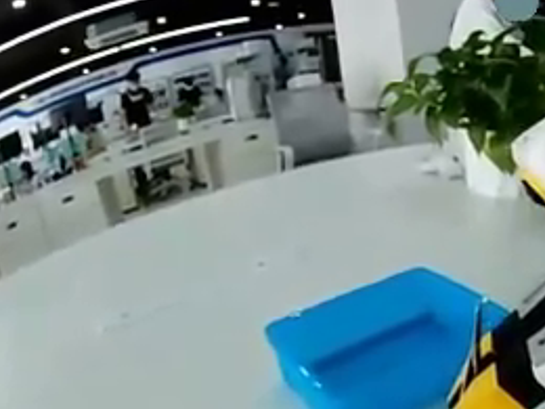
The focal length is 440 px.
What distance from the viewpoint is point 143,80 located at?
528.4cm

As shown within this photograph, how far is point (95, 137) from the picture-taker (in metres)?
4.967

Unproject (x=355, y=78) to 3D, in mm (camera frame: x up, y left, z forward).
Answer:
(1151, -674, 3803)

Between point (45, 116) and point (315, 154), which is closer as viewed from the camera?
point (315, 154)

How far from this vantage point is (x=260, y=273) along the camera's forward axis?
0.594 metres

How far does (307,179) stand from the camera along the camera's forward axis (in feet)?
3.500

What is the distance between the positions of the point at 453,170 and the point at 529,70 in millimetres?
338

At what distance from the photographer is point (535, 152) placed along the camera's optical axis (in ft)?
0.531

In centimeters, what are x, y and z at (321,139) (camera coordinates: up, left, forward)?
(41.9, -29.6, 279.2)

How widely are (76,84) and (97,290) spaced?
17.285 ft

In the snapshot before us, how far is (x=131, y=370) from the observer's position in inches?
17.19

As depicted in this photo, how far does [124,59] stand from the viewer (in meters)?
5.227

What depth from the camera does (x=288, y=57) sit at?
5486mm

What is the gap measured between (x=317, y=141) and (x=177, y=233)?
6.623 feet

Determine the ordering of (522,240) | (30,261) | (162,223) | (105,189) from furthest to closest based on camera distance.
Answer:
1. (105,189)
2. (30,261)
3. (162,223)
4. (522,240)

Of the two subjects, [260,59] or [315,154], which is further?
[260,59]

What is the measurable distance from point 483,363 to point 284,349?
162mm

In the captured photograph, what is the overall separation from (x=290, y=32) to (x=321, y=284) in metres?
5.438

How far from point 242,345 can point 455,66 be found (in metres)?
0.570

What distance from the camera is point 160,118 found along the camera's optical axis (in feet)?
17.099

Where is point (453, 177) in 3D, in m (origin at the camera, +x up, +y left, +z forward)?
(0.075, -0.380, 0.902)

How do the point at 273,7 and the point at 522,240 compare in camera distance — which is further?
the point at 273,7

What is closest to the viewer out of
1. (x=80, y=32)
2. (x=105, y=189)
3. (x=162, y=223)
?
(x=162, y=223)
